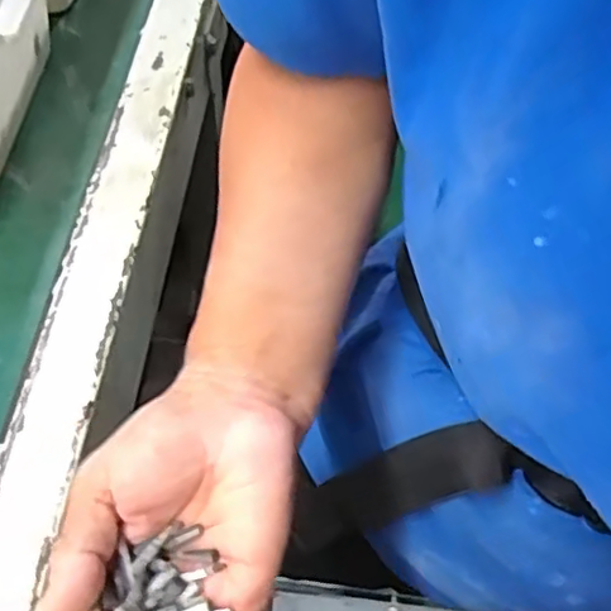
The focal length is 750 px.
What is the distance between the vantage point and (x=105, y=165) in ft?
1.980

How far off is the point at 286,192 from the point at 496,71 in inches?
5.21

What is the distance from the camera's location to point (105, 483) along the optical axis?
0.255m

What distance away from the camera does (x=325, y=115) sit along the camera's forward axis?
327 millimetres

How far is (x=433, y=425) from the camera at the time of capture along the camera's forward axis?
342 mm

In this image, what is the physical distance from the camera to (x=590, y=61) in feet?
0.586

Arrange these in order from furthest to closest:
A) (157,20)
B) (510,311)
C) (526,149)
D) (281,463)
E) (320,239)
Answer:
(157,20)
(320,239)
(281,463)
(510,311)
(526,149)

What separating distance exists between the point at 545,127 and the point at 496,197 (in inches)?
0.94

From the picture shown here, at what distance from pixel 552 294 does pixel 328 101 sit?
0.160 m

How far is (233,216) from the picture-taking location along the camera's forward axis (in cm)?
31.4

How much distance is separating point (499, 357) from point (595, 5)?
98 millimetres

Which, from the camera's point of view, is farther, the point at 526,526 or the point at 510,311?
the point at 526,526

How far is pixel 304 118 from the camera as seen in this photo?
1.067 ft

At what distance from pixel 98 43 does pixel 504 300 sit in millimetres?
614

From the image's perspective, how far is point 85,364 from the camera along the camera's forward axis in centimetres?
48.7

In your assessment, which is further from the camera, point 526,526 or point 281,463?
point 526,526

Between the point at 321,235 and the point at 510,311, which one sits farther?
the point at 321,235

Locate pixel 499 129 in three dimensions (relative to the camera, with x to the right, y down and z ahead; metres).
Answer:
(0.050, -0.045, 0.201)

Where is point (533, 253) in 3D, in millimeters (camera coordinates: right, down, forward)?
(61, -13, 204)

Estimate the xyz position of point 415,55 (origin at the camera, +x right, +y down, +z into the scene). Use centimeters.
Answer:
(3.2, -7.3, 23.0)

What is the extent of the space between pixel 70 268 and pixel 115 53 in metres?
0.267

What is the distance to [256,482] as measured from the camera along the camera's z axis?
259 millimetres

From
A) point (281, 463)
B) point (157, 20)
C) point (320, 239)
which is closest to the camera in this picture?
point (281, 463)
